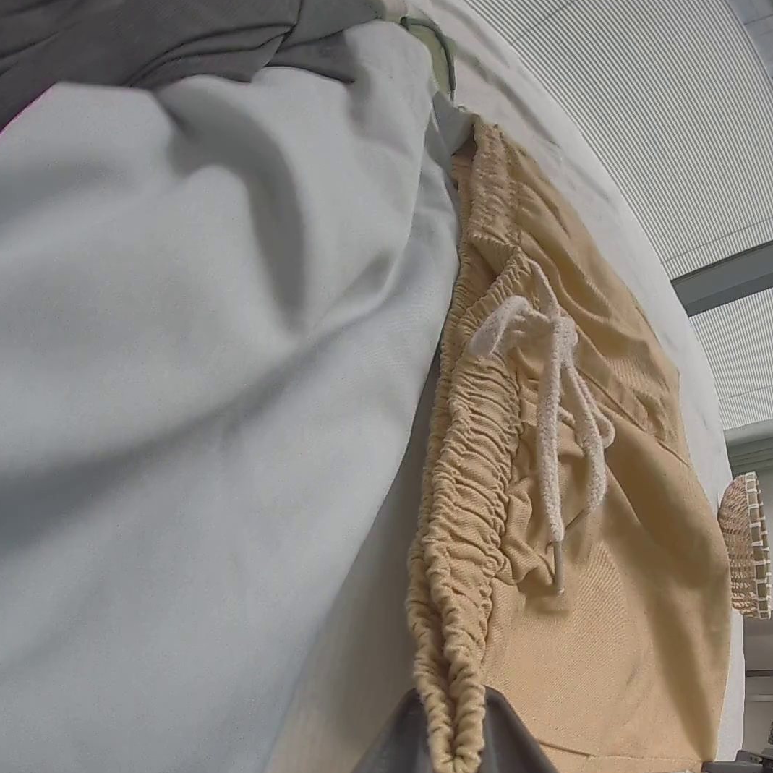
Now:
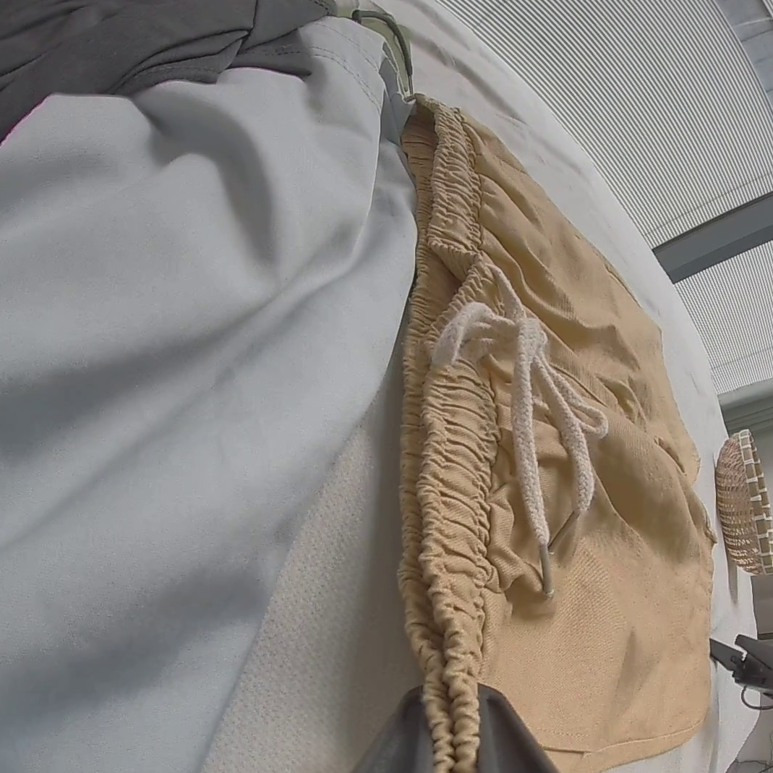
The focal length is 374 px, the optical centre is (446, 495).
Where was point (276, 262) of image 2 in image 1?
[302, 305]
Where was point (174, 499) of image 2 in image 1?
[184, 596]
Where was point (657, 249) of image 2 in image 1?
[675, 281]
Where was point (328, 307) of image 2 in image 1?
[356, 352]
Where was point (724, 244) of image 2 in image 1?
[741, 281]
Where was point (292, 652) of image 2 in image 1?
[297, 721]
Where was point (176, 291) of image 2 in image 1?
[189, 338]
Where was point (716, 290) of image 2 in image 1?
[728, 326]
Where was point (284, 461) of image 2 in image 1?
[304, 542]
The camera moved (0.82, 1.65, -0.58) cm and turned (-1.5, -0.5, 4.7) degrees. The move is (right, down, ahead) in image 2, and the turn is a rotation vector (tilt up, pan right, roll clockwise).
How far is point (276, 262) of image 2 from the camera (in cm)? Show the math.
Match in image 1: (302, 305)
Lens distortion: too large to triangulate
Depth by eye ~ 8.0 cm
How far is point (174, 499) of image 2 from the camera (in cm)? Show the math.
Match in image 1: (184, 596)
Lens distortion: too large to triangulate
Depth by eye ~ 5.5 cm
